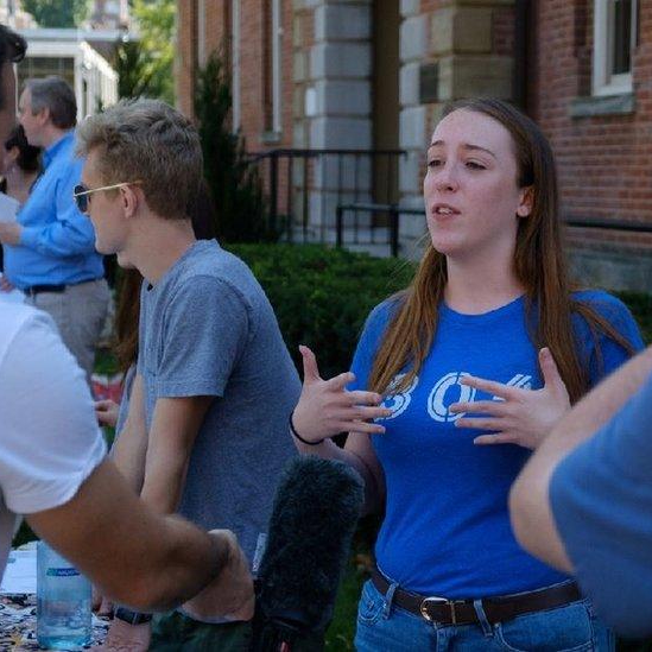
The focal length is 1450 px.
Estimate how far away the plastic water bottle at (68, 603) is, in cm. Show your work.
Edge pixels: (47, 544), (47, 650)
True span: about 23.0 cm
Span in the image = 650 - 544 = 106 px
Depth = focal length * true span / span in the image = 1450 * 23.0 / 106 = 314.6 cm
